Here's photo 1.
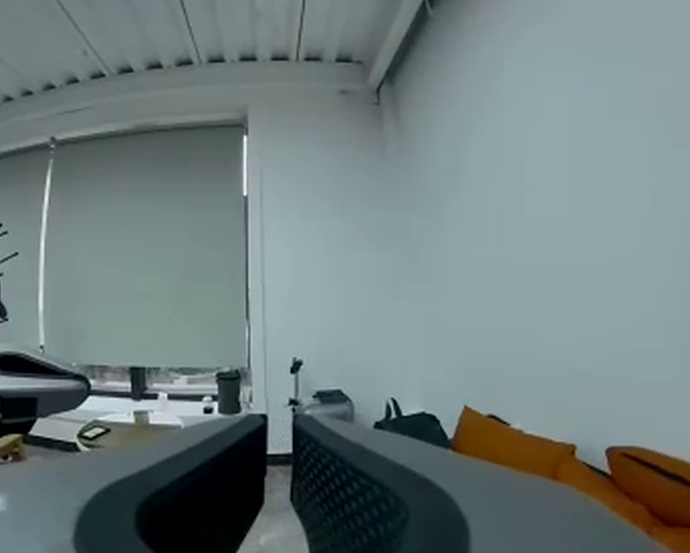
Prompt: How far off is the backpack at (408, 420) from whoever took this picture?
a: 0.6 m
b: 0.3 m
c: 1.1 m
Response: c

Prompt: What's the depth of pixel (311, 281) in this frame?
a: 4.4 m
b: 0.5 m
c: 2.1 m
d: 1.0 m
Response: c

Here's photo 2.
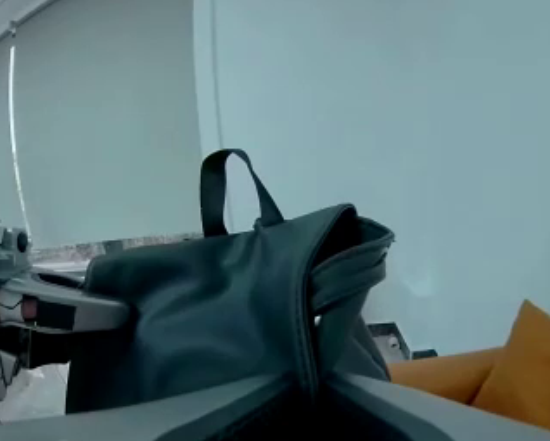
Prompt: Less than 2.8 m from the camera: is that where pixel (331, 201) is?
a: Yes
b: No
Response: a

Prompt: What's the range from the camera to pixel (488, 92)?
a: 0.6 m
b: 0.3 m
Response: a

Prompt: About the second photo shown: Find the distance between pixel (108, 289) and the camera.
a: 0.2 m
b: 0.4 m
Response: a

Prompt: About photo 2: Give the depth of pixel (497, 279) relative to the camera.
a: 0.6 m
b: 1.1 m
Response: a

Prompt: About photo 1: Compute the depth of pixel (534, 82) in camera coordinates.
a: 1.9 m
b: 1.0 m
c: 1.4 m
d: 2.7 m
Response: b

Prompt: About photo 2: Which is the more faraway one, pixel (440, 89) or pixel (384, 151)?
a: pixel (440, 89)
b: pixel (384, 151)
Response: b

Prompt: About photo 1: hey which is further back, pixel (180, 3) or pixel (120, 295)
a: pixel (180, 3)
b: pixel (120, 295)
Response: b

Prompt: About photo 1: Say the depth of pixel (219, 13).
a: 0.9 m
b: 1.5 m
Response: b

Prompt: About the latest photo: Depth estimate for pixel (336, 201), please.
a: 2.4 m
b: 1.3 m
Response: b

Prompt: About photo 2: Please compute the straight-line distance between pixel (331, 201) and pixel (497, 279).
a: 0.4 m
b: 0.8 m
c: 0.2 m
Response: b

